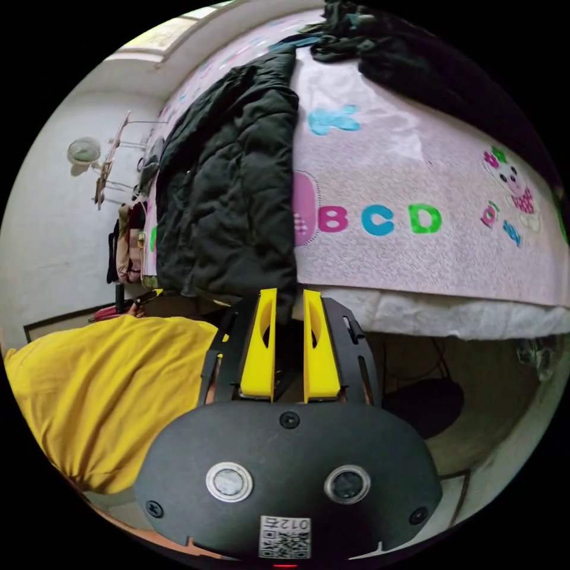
The spot at pixel 271,280 is less than 330 millimeters from camera, true?
yep
Quick one: depth of the spot at pixel 192,257? Reply in plain English.
I'd say 417 millimeters.
Distance of the spot at pixel 207,183 from the lens? Reply in plain English.
Close to 299 millimeters.
Looking at this photo, would you say the spot at pixel 200,235 is nearer to the camera than the spot at pixel 291,303?
nope
The spot at pixel 292,151 is how far from the camera? Reply in plain English.
It's about 233 millimeters away.
distance camera the spot at pixel 198,213
Reply in plain English.
About 333 millimeters from the camera.
